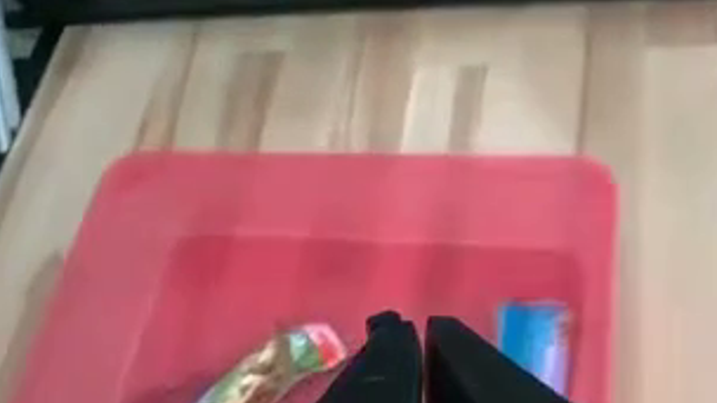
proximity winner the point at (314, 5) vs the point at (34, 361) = The point at (34, 361).
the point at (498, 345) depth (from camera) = 350 mm.
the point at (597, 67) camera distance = 427 mm.
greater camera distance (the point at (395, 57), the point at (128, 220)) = The point at (395, 57).
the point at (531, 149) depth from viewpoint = 414 mm.
